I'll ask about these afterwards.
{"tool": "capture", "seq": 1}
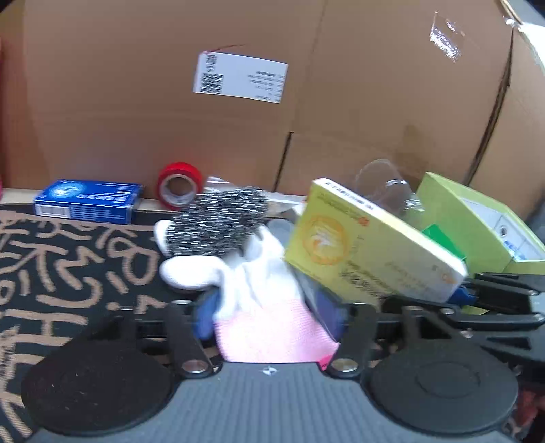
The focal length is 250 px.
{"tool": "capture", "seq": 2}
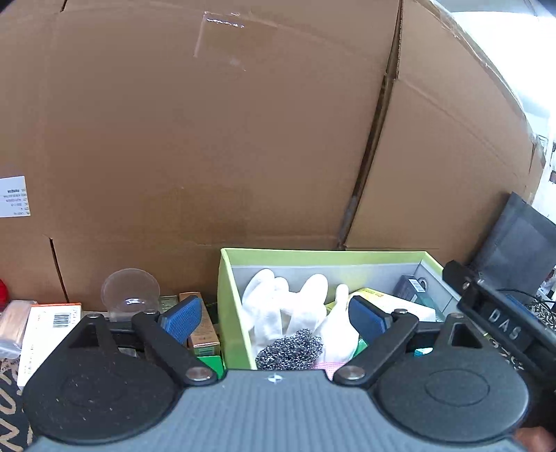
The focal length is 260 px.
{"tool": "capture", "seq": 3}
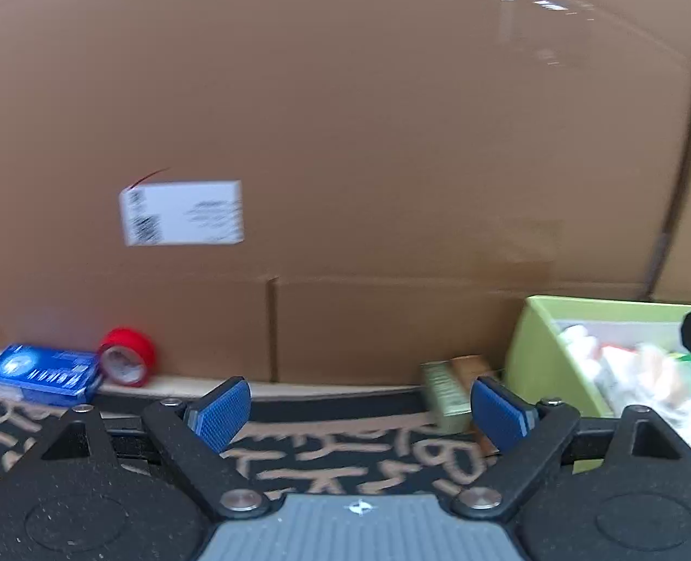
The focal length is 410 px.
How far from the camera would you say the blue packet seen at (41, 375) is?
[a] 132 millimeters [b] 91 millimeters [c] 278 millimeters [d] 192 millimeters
c
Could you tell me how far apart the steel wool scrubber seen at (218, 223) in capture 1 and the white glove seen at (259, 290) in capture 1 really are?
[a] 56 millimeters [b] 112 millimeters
a
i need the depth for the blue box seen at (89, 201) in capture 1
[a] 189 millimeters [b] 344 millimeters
a
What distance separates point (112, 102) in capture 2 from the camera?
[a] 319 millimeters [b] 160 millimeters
b
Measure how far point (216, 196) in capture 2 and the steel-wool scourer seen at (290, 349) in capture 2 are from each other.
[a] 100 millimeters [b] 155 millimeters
b
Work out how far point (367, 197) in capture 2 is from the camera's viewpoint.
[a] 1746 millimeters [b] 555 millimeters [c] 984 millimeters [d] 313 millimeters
d
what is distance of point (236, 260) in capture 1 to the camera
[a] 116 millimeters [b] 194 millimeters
b
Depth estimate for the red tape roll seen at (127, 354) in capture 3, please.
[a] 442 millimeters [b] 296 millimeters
b
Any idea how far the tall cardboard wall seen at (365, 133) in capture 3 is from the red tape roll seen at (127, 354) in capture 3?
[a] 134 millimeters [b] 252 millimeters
b
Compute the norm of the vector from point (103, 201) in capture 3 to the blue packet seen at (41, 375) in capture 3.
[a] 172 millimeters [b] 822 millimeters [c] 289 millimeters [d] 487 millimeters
a
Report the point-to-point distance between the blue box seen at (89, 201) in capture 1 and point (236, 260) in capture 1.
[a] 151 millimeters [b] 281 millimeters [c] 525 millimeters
a
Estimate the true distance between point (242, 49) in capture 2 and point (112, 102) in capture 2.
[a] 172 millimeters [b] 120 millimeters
b
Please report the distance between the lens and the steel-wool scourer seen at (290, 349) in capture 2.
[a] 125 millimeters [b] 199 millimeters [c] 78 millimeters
b
